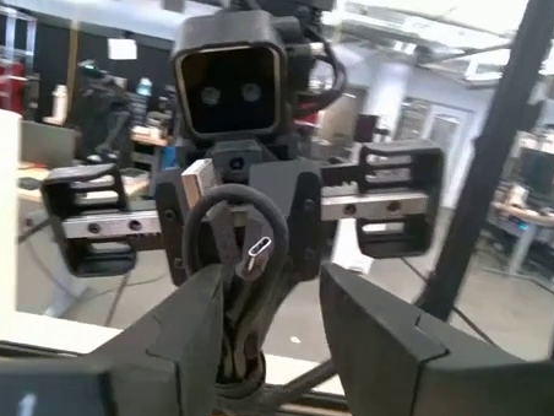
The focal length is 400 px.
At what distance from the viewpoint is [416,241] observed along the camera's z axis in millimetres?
206

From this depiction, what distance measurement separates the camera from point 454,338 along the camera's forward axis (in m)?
0.07

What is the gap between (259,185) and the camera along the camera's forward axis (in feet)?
0.56

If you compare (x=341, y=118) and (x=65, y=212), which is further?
(x=341, y=118)

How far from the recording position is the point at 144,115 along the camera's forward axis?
4108 mm

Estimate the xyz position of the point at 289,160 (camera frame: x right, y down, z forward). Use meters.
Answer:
(0.006, -0.024, 0.198)

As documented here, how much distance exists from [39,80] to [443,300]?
4.41 m

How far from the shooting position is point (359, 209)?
196 mm

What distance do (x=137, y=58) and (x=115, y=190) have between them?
170.32 inches

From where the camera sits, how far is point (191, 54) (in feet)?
0.55

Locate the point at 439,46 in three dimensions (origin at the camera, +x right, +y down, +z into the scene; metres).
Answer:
(1.798, -1.807, 4.638)

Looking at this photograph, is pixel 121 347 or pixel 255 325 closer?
pixel 121 347

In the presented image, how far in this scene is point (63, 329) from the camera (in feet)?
2.29

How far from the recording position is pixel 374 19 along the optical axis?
15.095 ft

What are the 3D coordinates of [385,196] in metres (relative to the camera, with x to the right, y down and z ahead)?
(0.051, -0.005, 0.195)

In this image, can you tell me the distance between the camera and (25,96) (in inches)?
152.84

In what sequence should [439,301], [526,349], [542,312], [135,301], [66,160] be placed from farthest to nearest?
[542,312]
[526,349]
[135,301]
[66,160]
[439,301]

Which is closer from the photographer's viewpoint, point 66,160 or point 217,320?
point 217,320

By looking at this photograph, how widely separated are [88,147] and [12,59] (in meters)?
2.28

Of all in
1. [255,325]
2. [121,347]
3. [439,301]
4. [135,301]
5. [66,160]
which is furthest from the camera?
[135,301]

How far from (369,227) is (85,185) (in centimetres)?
14.3

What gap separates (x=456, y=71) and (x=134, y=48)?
3.56m

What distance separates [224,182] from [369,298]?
4.61 inches
